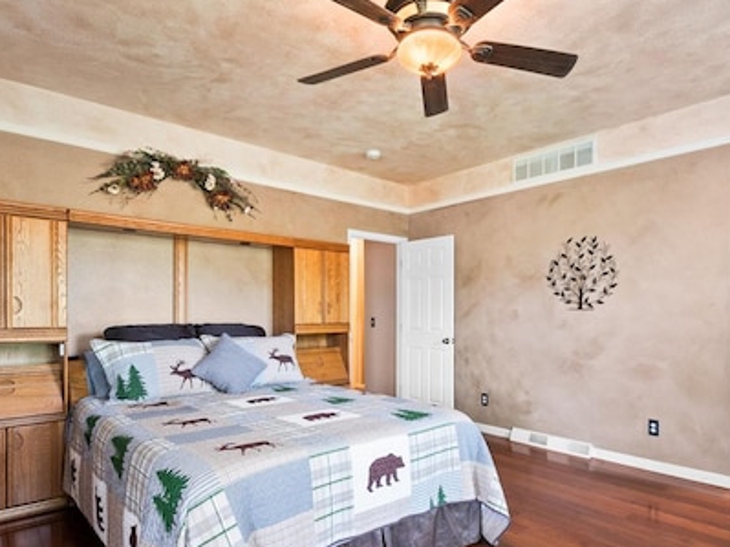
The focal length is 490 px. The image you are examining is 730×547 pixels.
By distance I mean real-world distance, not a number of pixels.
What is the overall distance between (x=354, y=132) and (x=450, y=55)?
2047 millimetres

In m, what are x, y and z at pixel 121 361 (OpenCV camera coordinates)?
(-1.50, 0.56, 3.12)

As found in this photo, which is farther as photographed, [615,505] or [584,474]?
[584,474]

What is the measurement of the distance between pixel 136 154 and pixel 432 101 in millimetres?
2474

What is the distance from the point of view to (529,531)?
100 inches

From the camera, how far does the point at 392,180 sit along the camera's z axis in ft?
18.0

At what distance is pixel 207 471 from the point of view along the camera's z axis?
1718 mm

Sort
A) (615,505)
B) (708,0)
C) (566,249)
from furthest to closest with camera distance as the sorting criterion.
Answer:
1. (566,249)
2. (615,505)
3. (708,0)

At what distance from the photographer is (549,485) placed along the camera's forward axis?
3.22 meters

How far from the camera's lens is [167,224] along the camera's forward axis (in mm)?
3830

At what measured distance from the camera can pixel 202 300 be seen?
13.8 ft

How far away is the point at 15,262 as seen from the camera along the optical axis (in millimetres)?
3071

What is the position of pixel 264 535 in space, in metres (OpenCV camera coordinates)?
(-0.36, 0.96, 1.73)

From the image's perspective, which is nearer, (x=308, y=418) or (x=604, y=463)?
(x=308, y=418)

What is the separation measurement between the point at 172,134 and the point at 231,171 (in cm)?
51

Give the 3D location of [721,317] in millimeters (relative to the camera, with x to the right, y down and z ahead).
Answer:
(2509, 312, 3226)

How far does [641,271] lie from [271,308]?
3.18 meters

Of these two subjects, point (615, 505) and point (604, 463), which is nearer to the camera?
point (615, 505)

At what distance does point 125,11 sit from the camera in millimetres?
2630

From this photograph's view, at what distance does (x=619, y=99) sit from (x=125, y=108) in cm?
353

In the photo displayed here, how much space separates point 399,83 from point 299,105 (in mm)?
787

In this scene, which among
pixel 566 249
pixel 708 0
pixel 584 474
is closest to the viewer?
pixel 708 0

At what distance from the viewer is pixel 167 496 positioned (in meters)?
1.70
